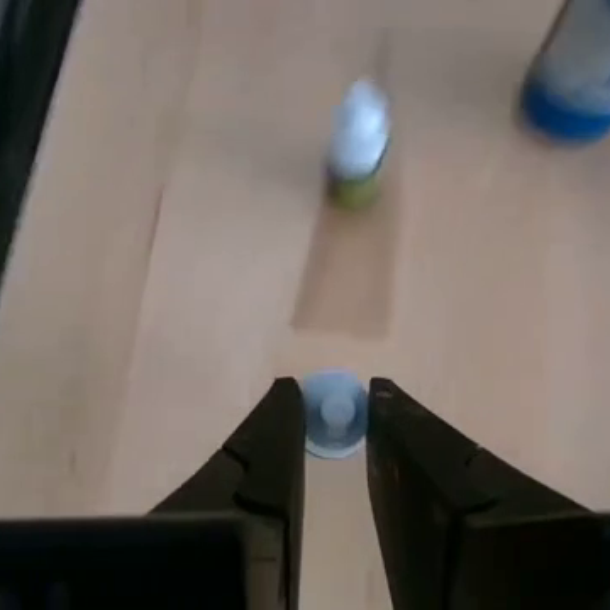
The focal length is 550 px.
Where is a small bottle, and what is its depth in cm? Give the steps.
Pixel: (356, 146)
Opposite edges: (332, 139), (386, 149)
Size in the image = √((386 − 332)² + (149 − 139)²) = 55 px
True size ≈ 1.6 cm
Distance = focal length × true size / size in the image = 550 × 1.6 / 55 = 16.0 cm
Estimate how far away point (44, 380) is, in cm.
17.9
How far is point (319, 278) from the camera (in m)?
0.18
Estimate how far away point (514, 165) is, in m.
0.19
